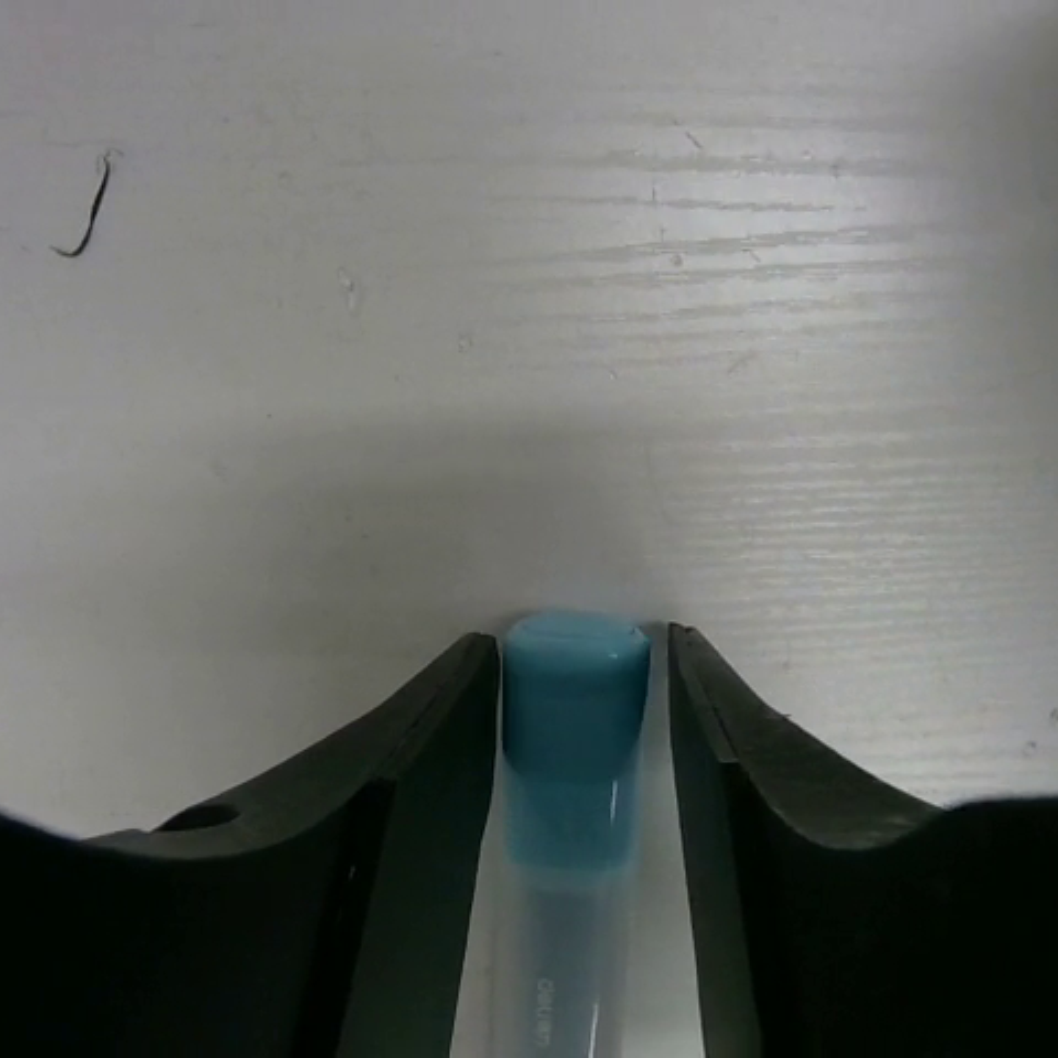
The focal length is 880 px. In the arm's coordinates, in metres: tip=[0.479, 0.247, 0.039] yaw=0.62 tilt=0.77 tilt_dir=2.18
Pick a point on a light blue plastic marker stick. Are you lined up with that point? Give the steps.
Light blue plastic marker stick: pixel (565, 752)
Going straight down, the gripper lands at: (582, 648)
Gap right in the image ≈ -0.003 m
Gap up in the image ≈ -0.015 m
Image right, in the arm's axes = (cos(yaw), sin(yaw)) = (cos(0.62), sin(0.62)) = (0.814, 0.581)
Image up, in the arm's axes = (-sin(yaw), cos(yaw)) = (-0.581, 0.814)
Move = gap right * image right + gap up * image up = -0.003 * (0.814, 0.581) + (-0.015) * (-0.581, 0.814) = (0.006, -0.014) m
Goal = tip + move = (0.479, 0.247) + (0.006, -0.014) = (0.485, 0.233) m
Distance to move = sqrt(0.006^2 + (-0.014)^2) = 0.015 m
Lined up (within 0.02 m)? 0.015 < 0.02, so yes
